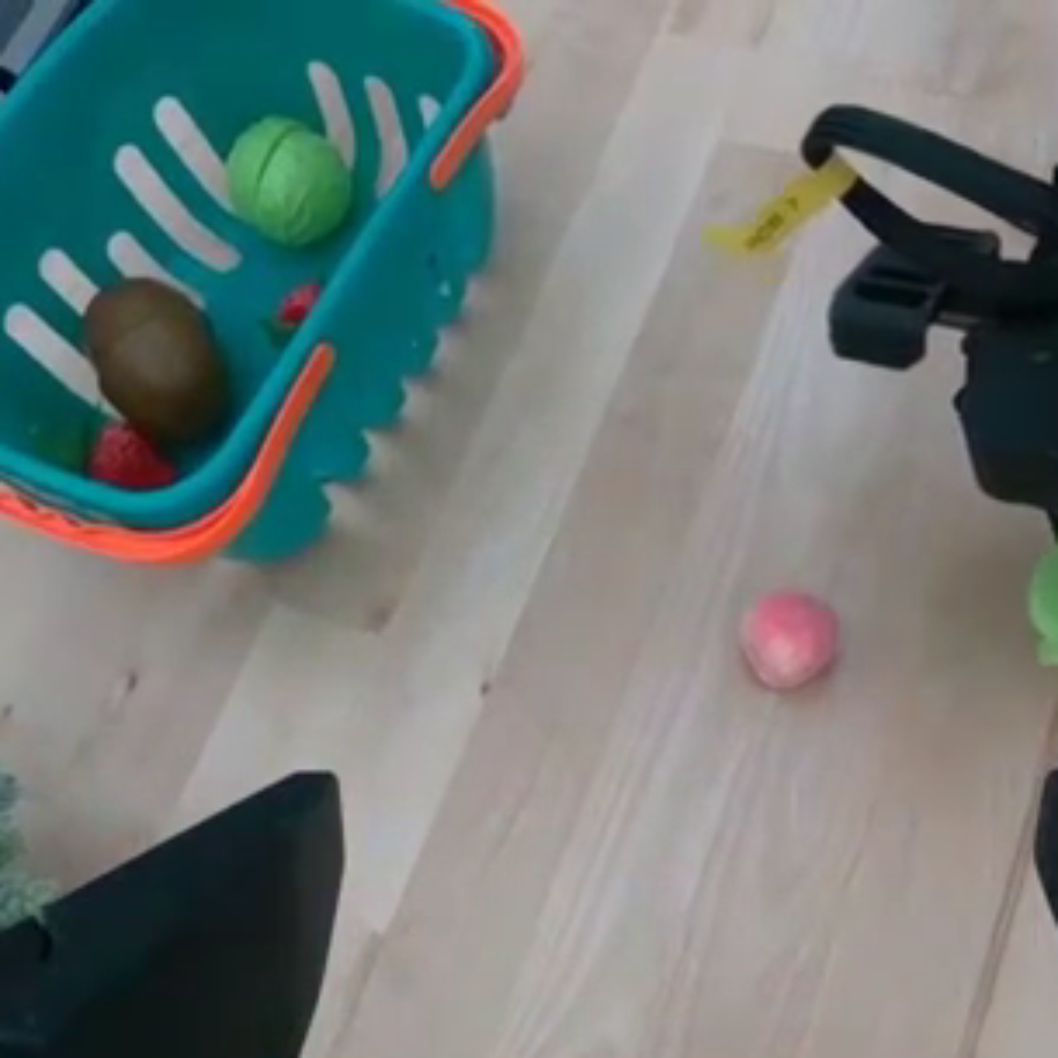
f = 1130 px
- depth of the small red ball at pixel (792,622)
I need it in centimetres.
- The depth is 37.6 cm.
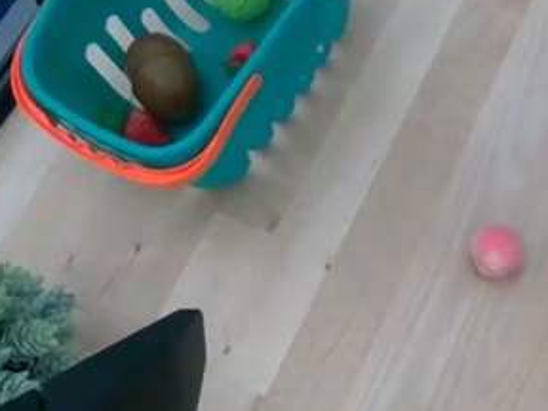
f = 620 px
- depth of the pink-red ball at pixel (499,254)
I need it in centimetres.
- The depth is 37.1 cm.
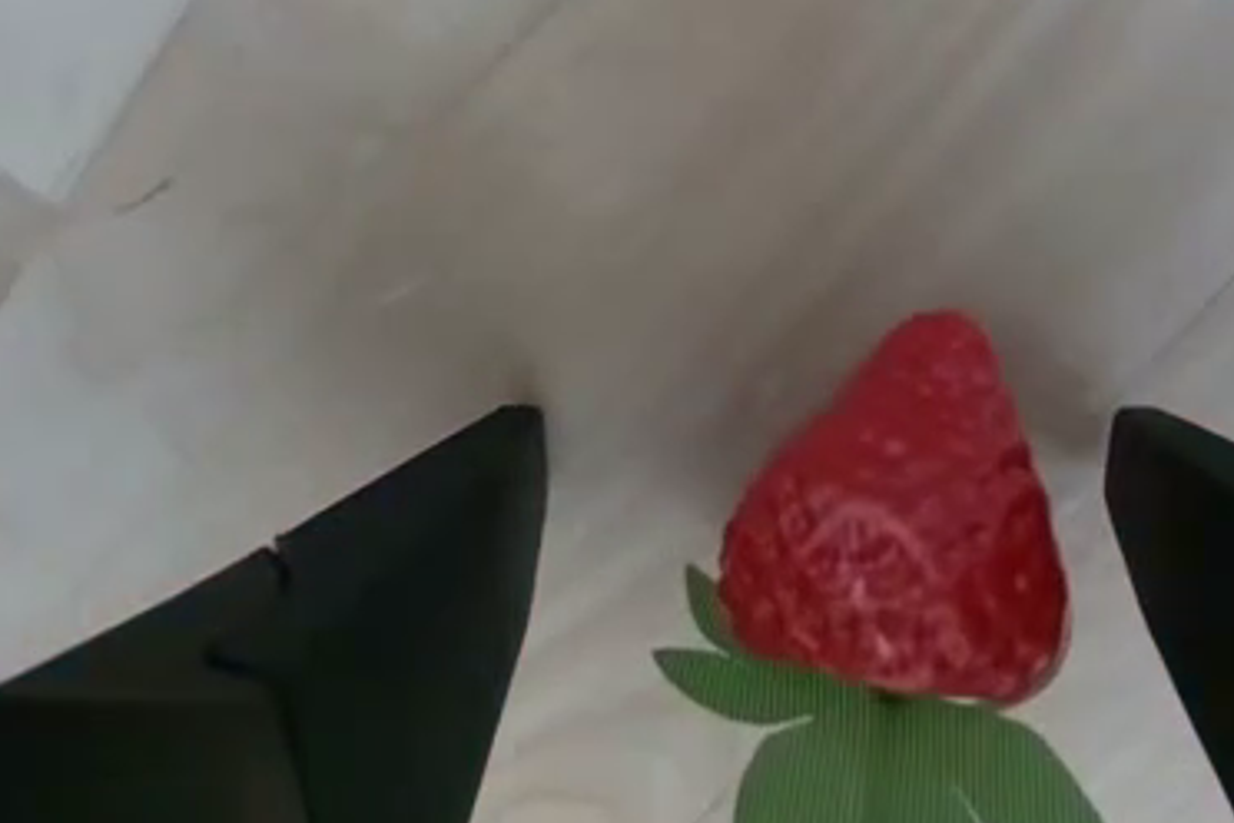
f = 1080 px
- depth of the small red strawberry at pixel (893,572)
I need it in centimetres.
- The depth is 9.2 cm.
